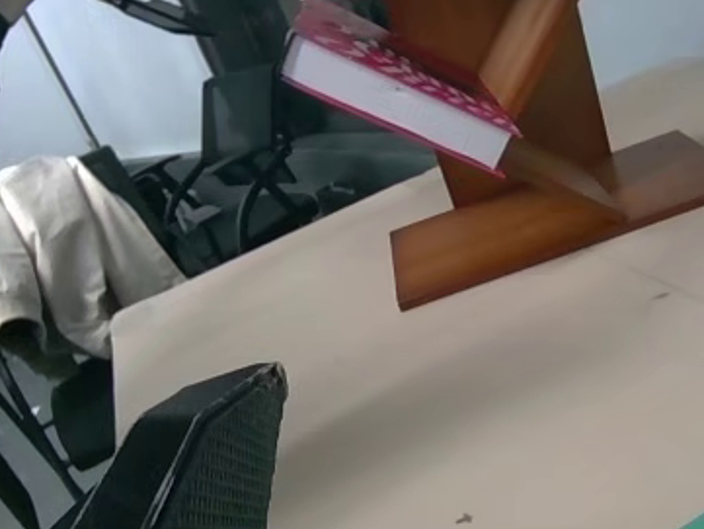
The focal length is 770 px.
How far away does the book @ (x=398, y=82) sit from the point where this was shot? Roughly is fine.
About 49 centimetres from the camera.
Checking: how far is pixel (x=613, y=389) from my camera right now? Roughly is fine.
41 centimetres.
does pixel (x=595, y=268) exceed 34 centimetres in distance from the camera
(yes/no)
yes
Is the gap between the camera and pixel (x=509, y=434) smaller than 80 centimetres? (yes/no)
yes
